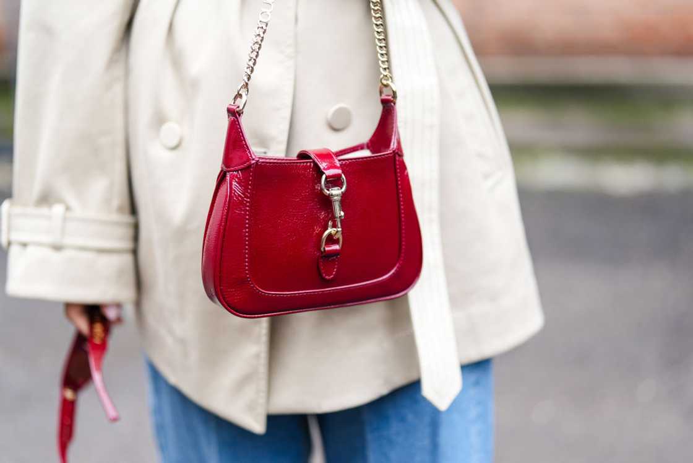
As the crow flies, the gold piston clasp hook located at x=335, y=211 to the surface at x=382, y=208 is 5.9 cm.
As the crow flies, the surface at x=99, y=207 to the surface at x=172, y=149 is 11.2 cm.
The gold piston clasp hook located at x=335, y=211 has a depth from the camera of 107.5 cm.
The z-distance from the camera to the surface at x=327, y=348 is 119.6 cm.
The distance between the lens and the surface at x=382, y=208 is 111.6 cm.
